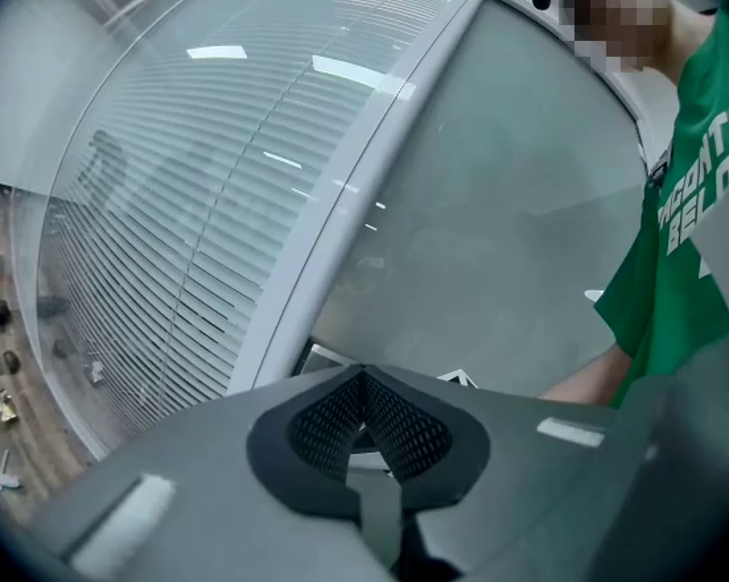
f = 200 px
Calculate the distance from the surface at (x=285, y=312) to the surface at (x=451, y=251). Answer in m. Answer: Roughly 0.248 meters.
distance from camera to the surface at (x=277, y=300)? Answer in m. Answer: Roughly 0.234 meters.
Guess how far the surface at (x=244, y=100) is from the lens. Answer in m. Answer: Roughly 0.211 meters.
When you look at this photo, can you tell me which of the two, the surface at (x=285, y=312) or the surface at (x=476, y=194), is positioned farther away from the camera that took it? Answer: The surface at (x=476, y=194).
